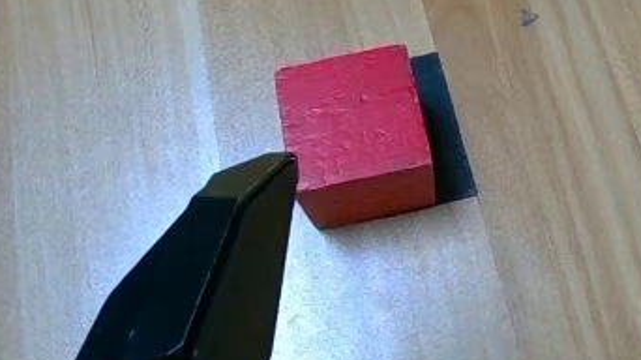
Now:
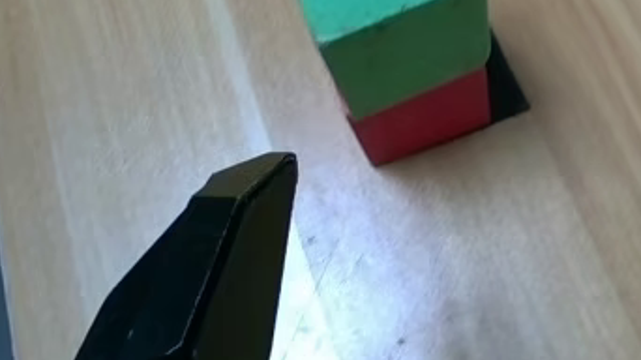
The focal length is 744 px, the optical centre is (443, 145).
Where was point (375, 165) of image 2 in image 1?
[320, 229]
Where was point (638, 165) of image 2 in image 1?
[569, 266]
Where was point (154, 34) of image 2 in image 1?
[128, 63]
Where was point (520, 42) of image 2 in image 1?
[478, 125]
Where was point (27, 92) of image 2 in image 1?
out of view
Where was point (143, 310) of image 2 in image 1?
on the gripper
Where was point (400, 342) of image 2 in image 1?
out of view
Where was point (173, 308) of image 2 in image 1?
on the gripper
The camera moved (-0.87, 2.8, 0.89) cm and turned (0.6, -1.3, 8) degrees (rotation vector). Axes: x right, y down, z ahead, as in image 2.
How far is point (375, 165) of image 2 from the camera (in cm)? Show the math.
In image 1: (320, 229)
Lens distortion: small
Without the rotation = (320, 229) rotated by (-0.6, 1.3, -8) degrees = (350, 252)
Disparity in y = 252 − 165 = 87 px
Pixels from centre = 252 − 145 = 107 px
Depth = (focal length × move down − pixels from centre × move ahead) ÷ disparity = (744 × 2.8 − 107 × 0.89) ÷ 87 = (2083.2 − 95.23) ÷ 87 = 1987.97 ÷ 87 = 22.9 cm
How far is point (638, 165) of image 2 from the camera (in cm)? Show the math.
In image 1: (569, 266)
Lens distortion: small
Without the rotation = (569, 266) rotated by (-0.6, 1.3, -8) degrees = (603, 255)
Disparity in y = 255 − 165 = 90 px
Pixels from centre = 255 − 145 = 110 px
Depth = (focal length × move down − pixels from centre × move ahead) ÷ disparity = (744 × 2.8 − 110 × 0.89) ÷ 90 = (2083.2 − 97.9) ÷ 90 = 1985.3 ÷ 90 = 22.1 cm
